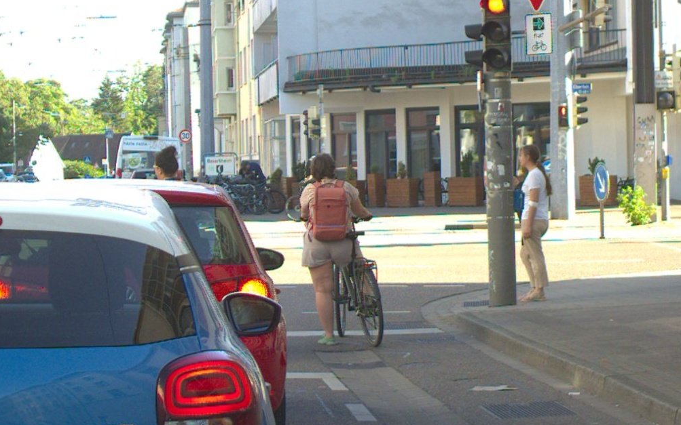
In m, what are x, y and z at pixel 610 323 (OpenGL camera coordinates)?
(2.28, -0.94, -19.78)

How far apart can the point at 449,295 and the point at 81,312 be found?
20831 millimetres

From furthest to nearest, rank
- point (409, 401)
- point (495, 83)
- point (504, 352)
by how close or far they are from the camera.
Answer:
1. point (495, 83)
2. point (504, 352)
3. point (409, 401)

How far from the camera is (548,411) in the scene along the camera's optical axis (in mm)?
14678

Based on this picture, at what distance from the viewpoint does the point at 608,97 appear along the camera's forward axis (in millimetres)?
67716

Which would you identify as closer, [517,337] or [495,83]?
[517,337]

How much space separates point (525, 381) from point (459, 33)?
58053mm

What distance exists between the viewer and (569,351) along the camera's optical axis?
17.4m

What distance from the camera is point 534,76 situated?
215ft

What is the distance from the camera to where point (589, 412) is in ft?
47.8

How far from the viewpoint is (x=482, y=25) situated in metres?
74.3

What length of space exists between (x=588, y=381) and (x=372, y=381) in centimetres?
184

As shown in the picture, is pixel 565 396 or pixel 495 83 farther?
pixel 495 83

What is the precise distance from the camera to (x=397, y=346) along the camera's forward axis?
2028cm

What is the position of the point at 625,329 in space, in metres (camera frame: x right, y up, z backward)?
(2.32, -0.95, -19.04)

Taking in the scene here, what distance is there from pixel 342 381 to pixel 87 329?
37.3 feet

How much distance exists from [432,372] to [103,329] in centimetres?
1215

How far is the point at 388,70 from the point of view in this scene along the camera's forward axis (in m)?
73.8

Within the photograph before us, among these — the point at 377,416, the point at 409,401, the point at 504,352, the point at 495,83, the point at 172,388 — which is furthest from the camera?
the point at 495,83

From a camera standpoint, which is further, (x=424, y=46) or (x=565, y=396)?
(x=424, y=46)

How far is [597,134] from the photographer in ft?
223

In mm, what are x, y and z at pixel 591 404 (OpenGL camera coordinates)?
(1602, -1225, -14956)

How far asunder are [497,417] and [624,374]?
1.32 m
